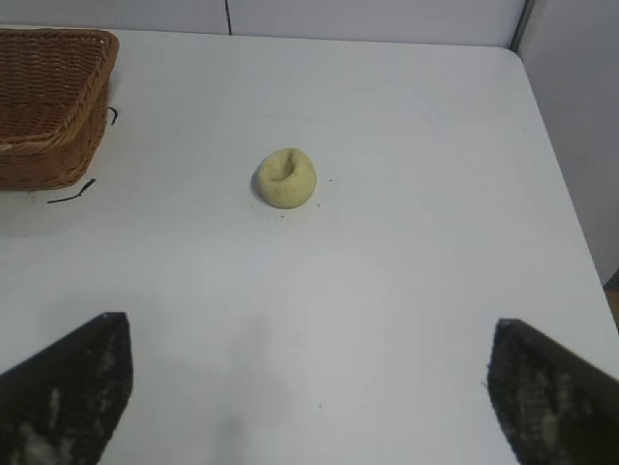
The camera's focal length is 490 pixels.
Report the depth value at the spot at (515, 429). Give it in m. Maybe 0.110 m.
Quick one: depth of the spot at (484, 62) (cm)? The depth is 65.2 cm.
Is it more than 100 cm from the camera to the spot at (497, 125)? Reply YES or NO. NO
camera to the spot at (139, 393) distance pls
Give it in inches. The depth is 14.2 in.
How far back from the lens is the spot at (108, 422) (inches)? Around 4.3 in.
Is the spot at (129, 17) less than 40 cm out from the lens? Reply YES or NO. NO
